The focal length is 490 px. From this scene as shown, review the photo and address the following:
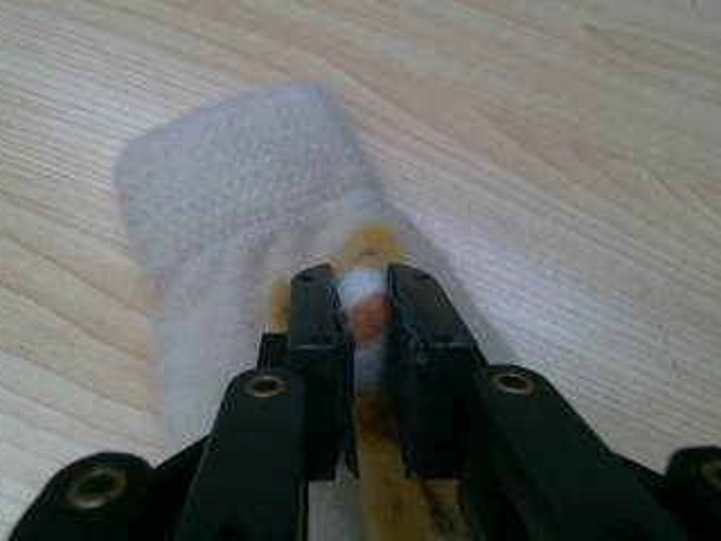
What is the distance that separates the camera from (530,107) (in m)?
0.182

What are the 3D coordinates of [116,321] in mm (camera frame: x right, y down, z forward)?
(-73, 15, 141)

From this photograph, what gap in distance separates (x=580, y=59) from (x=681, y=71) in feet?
0.124

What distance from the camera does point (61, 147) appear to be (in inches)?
6.24

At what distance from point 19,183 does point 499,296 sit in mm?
160

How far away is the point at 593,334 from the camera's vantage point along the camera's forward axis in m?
0.154

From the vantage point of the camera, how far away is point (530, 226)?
16.5 centimetres

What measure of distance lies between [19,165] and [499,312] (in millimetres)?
164

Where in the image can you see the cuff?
(235, 170)

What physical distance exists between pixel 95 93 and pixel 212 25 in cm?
5.1

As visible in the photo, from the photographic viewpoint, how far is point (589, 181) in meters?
0.173

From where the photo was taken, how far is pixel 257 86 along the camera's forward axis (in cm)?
17.5

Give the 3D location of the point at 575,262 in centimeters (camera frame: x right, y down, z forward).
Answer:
(6.8, -0.3, 16.2)

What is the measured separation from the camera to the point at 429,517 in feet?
0.274

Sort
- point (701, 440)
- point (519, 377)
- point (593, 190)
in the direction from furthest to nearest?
point (593, 190), point (701, 440), point (519, 377)

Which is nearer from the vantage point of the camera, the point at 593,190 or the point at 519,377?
the point at 519,377

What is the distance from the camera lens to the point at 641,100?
187mm
